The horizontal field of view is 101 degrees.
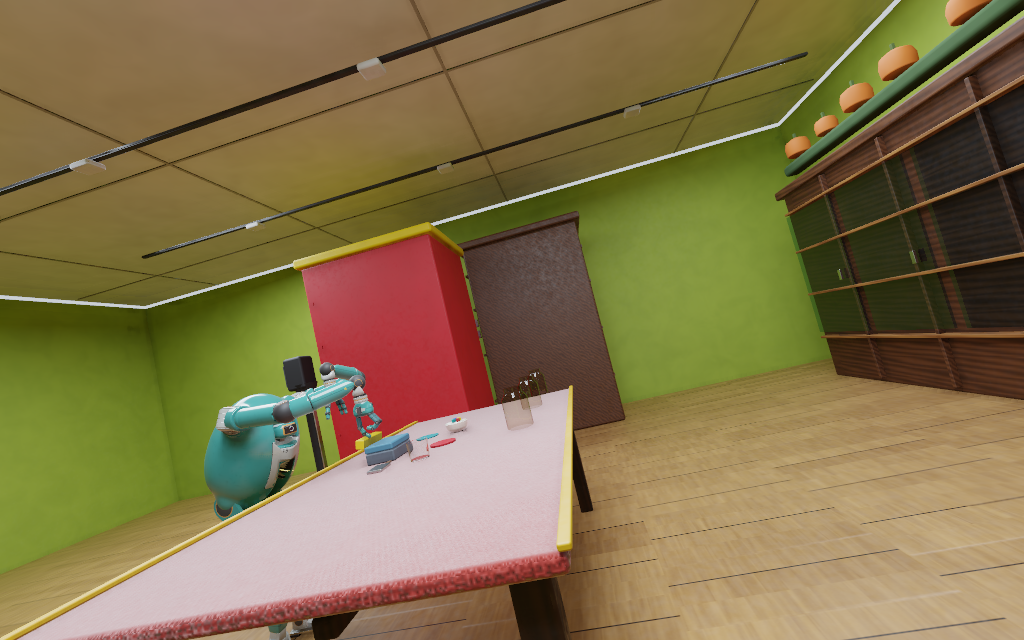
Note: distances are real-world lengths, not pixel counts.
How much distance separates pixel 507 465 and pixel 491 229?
5.758m

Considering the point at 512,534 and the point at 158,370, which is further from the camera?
the point at 158,370

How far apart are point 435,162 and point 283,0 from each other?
2440mm

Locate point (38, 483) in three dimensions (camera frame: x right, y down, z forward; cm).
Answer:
(-618.0, 213.4, 556.1)

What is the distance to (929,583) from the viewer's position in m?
1.468

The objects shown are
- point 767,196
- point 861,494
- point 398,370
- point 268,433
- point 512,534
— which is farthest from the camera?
point 767,196

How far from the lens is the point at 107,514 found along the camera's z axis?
20.432 feet

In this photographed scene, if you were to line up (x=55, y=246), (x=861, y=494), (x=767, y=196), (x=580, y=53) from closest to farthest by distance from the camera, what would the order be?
(x=861, y=494) < (x=580, y=53) < (x=55, y=246) < (x=767, y=196)

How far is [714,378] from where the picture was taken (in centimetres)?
616.2

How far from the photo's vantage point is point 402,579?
2.363ft

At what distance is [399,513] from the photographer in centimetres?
107.8

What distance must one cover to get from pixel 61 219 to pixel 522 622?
232.00 inches

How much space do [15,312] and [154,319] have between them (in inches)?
71.08

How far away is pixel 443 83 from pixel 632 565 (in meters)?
3.712

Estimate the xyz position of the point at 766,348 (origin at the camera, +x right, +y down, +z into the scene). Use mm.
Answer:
(3632, 407, 6081)

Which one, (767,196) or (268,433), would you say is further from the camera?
(767,196)

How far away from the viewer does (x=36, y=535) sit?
5417 millimetres

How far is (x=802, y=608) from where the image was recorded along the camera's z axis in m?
1.494

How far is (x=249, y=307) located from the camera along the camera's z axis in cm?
726.8

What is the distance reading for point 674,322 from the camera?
6275 mm

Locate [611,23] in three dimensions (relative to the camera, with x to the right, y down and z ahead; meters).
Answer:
(0.787, -2.344, 3.368)

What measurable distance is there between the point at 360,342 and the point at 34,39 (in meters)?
2.838

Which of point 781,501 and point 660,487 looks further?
point 660,487
